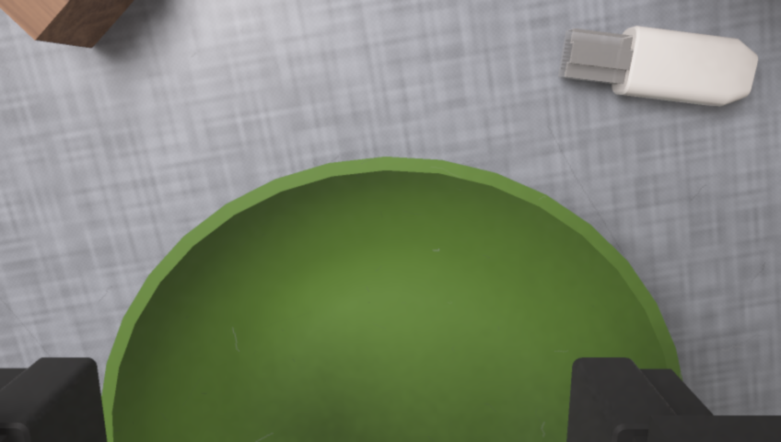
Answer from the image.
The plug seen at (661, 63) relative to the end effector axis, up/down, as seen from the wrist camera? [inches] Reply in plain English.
2.3 in up.

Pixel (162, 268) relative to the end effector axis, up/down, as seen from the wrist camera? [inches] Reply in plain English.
0.5 in up.

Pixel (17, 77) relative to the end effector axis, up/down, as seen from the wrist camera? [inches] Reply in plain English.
2.2 in up.

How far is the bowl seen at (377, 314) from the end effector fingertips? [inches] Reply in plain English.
That's about 2.7 in.

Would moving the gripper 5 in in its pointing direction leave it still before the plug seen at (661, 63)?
no

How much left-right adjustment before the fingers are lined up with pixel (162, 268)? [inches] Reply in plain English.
Estimate: 1.7 in left.

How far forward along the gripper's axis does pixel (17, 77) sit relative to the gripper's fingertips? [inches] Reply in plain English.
I'd say 2.9 in.

